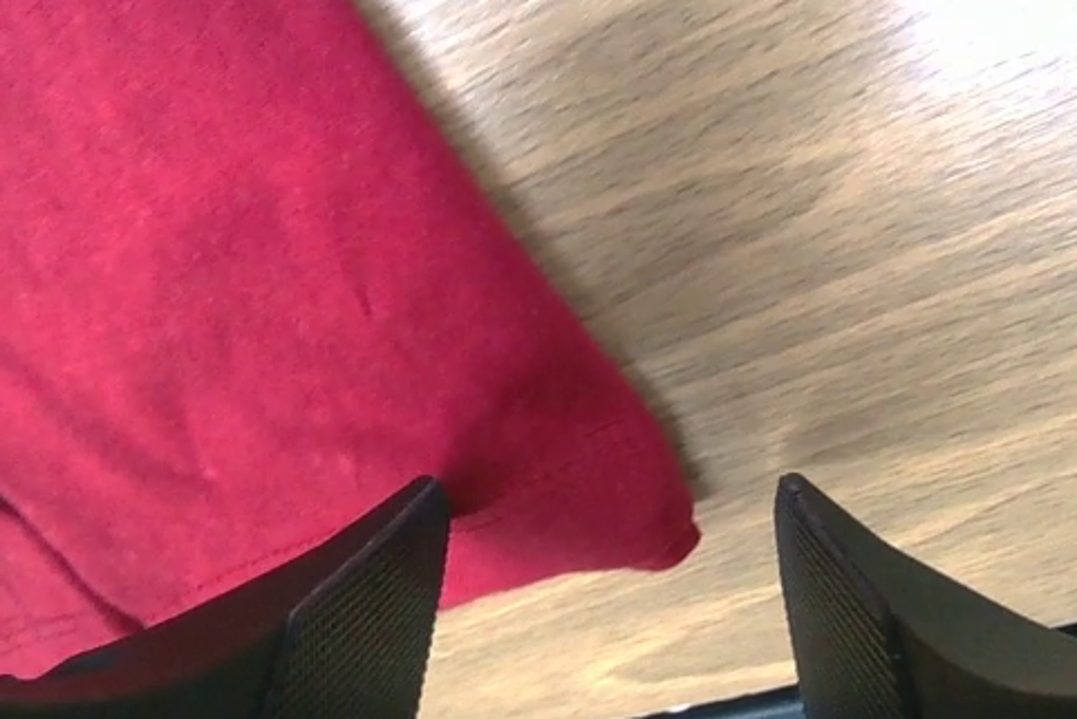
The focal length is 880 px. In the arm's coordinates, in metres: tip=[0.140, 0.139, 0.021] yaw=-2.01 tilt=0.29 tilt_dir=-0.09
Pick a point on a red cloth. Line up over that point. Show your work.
Red cloth: at (225, 299)
Spot straight below the gripper: (611, 470)
Gap right in the image ≈ -0.063 m
Gap up in the image ≈ 0.031 m
Image right, in the arm's axes = (cos(yaw), sin(yaw)) = (cos(-2.01), sin(-2.01)) = (-0.425, -0.905)
Image up, in the arm's axes = (-sin(yaw), cos(yaw)) = (0.905, -0.425)
Move = gap right * image right + gap up * image up = -0.063 * (-0.425, -0.905) + 0.031 * (0.905, -0.425) = (0.055, 0.044) m
Goal = tip + move = (0.140, 0.139) + (0.055, 0.044) = (0.195, 0.183) m
Length of the move = sqrt(0.055^2 + 0.044^2) = 0.070 m
Already lined up (within 0.02 m)? 0.070 >= 0.02, so no
